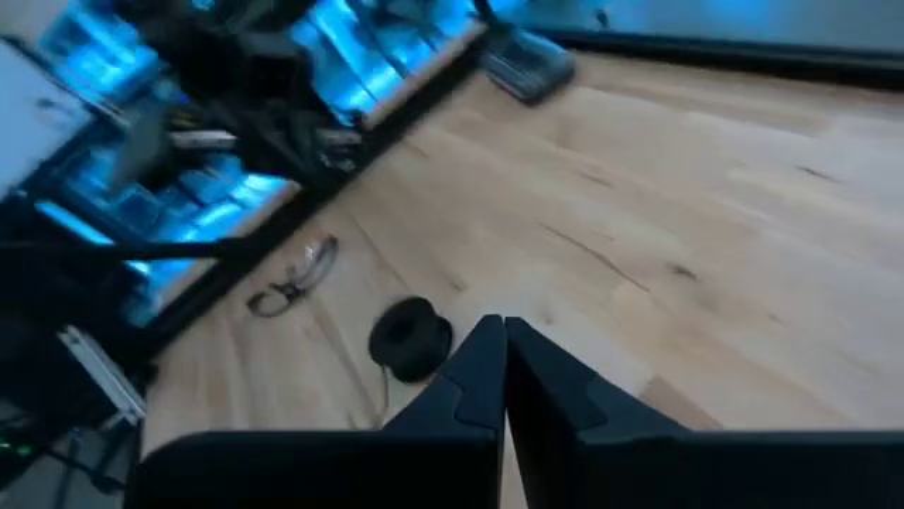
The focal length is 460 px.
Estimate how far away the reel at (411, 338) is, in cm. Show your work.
True span ≈ 6.1 cm
Opposite edges: (383, 367), (436, 314)
Span in pixels = √((436 − 383)² + (367 − 314)²) = 75 px
Depth = focal length × true span / span in pixels = 460 × 6.1 / 75 = 37.4 cm
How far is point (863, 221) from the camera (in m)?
0.292
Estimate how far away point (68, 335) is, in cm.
58.4
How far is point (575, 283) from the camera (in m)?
0.373
